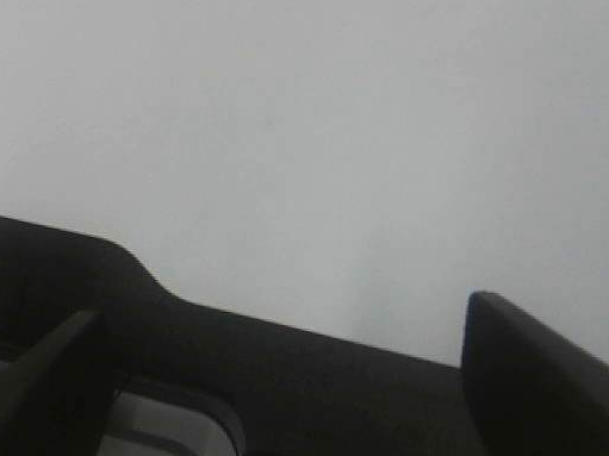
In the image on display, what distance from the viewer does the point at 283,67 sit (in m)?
0.358

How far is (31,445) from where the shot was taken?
0.086m

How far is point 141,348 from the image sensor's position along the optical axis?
97.3cm

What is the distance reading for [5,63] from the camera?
0.358 metres

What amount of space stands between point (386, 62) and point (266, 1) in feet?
0.275

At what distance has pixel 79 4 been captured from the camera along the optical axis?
14.25 inches

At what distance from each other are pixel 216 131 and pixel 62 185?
0.097 meters

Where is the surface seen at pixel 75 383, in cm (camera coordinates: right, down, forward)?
(-3.9, 2.6, 10.2)

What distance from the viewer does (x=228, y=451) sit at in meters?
0.927

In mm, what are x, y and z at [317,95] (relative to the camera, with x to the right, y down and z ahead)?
(8, -80, 356)

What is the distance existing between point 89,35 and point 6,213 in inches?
4.74

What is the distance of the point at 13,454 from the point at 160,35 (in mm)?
321

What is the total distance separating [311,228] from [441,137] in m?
0.094

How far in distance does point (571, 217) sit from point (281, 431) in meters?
0.742

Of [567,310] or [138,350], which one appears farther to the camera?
[138,350]

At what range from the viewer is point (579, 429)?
83 millimetres

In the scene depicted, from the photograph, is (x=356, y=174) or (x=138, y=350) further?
(x=138, y=350)

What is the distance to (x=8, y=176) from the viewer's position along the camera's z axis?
351 millimetres

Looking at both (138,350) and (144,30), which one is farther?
(138,350)

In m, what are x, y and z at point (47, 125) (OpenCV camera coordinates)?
(-0.157, -0.062, 0.354)

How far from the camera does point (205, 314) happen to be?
376mm
